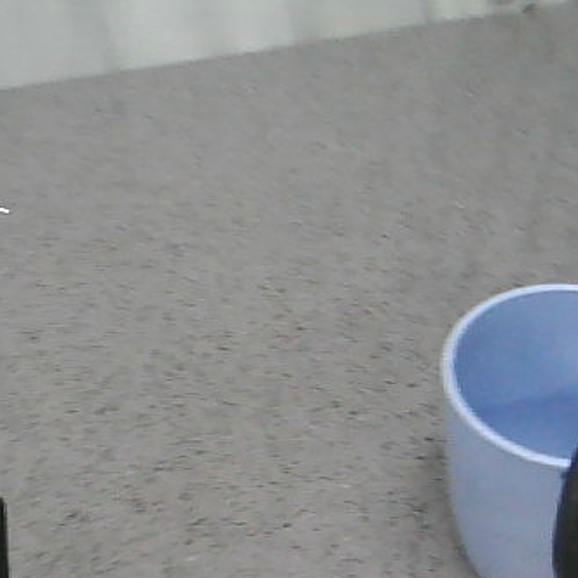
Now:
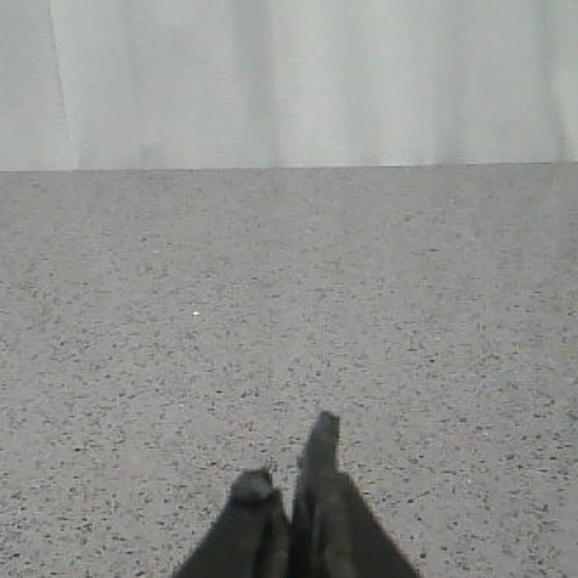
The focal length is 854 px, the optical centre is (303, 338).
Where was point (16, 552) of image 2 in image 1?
out of view
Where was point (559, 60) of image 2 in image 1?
out of view
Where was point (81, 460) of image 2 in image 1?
out of view
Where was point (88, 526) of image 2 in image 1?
out of view
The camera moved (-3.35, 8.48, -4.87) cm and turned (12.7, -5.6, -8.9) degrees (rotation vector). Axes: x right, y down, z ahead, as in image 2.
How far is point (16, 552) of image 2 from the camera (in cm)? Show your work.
In image 1: out of view, so can't triangulate
Estimated depth: about 35.9 cm
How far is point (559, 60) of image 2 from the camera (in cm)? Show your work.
In image 1: out of view, so can't triangulate
Estimated depth: about 73.5 cm
